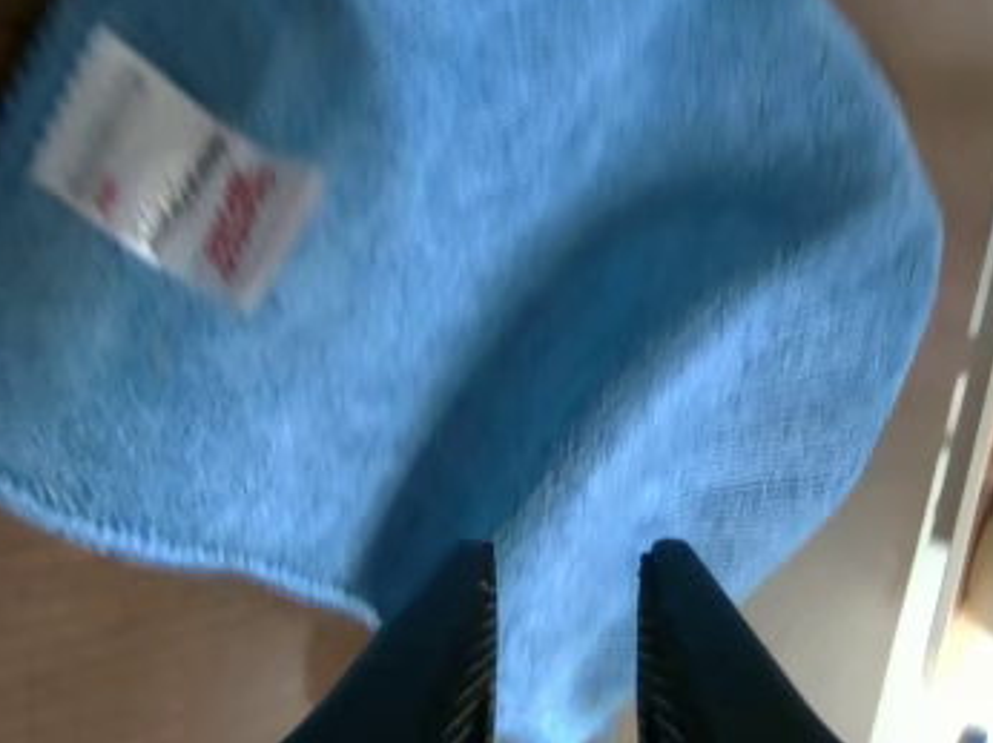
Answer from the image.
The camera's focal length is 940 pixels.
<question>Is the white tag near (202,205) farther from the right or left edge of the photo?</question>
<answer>right</answer>
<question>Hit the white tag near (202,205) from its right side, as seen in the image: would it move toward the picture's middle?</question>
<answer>no</answer>
